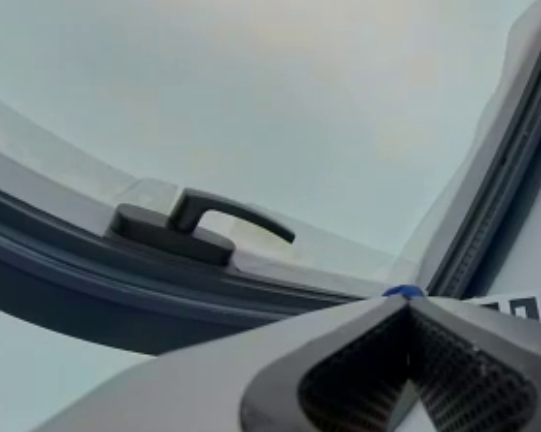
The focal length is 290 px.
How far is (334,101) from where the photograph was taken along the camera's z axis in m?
0.309

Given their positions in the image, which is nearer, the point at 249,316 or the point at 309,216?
the point at 249,316

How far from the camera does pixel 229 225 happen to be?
1.145ft

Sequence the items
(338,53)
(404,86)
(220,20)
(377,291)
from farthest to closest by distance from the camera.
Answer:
(377,291)
(404,86)
(338,53)
(220,20)

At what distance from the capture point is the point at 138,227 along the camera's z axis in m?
0.282

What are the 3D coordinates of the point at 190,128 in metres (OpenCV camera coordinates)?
(-0.080, -0.080, 0.294)

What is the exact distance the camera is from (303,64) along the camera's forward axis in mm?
284

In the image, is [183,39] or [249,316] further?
[249,316]

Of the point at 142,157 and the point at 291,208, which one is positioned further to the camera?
the point at 291,208

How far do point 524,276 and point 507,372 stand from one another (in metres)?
0.429

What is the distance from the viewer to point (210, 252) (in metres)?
0.313

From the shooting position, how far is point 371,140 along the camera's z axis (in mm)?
340

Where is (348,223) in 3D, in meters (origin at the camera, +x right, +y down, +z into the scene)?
(0.099, 0.012, 0.386)

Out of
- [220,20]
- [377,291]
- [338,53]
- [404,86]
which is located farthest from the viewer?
[377,291]

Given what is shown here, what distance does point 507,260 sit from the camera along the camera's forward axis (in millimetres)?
366

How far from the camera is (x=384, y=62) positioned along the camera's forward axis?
29.7cm

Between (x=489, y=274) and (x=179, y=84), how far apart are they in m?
0.494

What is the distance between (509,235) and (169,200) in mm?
471

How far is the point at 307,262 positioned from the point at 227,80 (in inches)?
9.44

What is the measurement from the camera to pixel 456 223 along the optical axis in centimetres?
40.8

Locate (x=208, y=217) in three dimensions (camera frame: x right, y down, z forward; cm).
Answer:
(-6.6, 0.3, 33.9)

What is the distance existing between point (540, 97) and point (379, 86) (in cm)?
30.0

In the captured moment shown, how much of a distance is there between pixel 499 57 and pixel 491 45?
2.9cm
